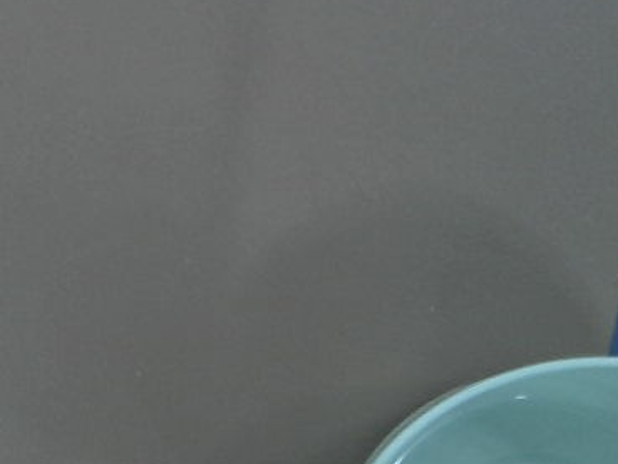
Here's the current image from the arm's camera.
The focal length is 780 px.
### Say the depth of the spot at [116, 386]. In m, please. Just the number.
0.178

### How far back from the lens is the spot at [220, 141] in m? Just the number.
0.180

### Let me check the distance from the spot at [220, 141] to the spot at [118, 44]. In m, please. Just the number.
0.032

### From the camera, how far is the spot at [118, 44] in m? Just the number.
0.175

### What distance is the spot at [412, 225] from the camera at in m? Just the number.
0.188

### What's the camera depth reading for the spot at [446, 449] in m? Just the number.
0.186

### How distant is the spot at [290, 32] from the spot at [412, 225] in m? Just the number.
0.054

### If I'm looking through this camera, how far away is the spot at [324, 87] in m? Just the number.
0.184

